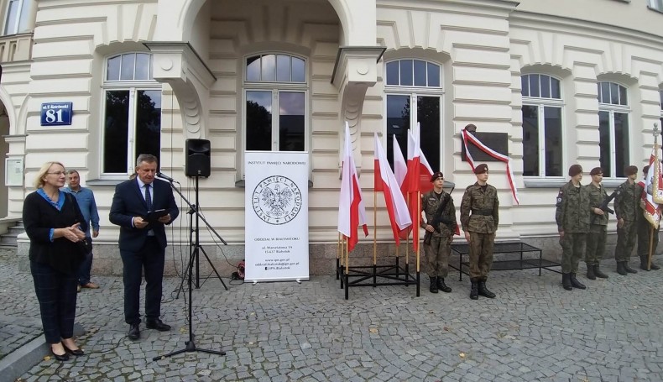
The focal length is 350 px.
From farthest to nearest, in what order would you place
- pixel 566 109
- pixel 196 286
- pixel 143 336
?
pixel 566 109, pixel 196 286, pixel 143 336

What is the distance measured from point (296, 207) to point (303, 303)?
171 cm

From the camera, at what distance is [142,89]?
675cm

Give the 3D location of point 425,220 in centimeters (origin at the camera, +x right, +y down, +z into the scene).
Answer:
(160, 50, 604)

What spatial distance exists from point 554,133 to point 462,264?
435 centimetres

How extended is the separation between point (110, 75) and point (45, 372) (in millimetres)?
5541

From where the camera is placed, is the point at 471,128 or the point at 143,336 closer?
the point at 143,336

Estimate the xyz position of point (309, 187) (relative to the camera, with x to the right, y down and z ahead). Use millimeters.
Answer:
(-405, -61, 6449)

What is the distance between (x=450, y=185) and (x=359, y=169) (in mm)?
1808

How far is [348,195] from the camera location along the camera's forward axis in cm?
519

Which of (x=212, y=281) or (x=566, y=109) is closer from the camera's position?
(x=212, y=281)

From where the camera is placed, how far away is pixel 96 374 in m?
3.14

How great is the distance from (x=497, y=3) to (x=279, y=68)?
4.51 m

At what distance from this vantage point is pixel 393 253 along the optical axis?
656 centimetres

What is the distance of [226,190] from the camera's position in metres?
6.36

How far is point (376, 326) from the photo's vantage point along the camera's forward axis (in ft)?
13.6

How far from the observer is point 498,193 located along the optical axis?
698 centimetres

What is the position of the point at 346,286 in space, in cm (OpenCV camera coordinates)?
(21, 136, 502)

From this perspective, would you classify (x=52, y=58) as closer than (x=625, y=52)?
Yes

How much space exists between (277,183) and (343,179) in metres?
1.31

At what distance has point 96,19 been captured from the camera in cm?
648

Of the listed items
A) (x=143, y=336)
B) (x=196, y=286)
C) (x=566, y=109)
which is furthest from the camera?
(x=566, y=109)

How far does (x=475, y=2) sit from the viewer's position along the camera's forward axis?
274 inches
